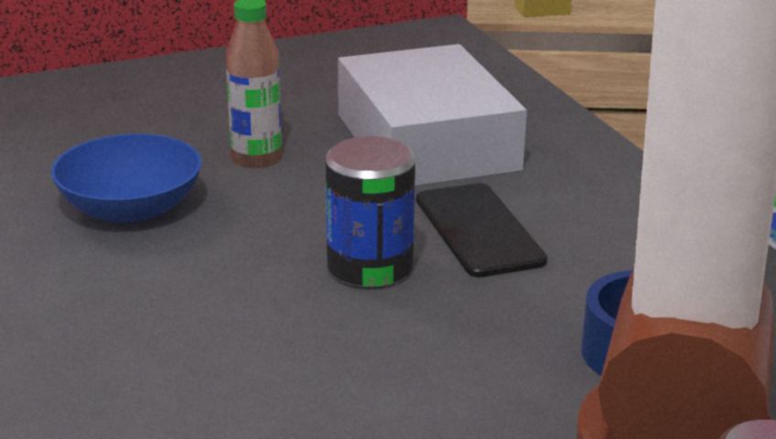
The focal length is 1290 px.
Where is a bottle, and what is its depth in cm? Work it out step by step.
Pixel: (253, 89)
Edge pixels: (227, 85), (278, 83)
Span in pixels = √((278 − 227)² + (85 − 83)²) = 51 px
Real span ≈ 4.9 cm
Distance from the camera = focal length × real span ÷ span in pixels = 1290 × 4.9 ÷ 51 = 123.9 cm
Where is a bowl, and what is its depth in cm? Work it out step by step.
Pixel: (126, 176)
Edge pixels: (52, 177), (197, 177)
Span in pixels = 197 − 52 = 145 px
Real span ≈ 13.3 cm
Distance from the camera = focal length × real span ÷ span in pixels = 1290 × 13.3 ÷ 145 = 118.3 cm
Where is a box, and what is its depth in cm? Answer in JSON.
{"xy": [435, 111], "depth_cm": 123.9}
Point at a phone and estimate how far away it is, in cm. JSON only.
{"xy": [480, 230], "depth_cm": 115.5}
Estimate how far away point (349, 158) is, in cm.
104.9
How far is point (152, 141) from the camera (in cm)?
124.0
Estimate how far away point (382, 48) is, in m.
1.563
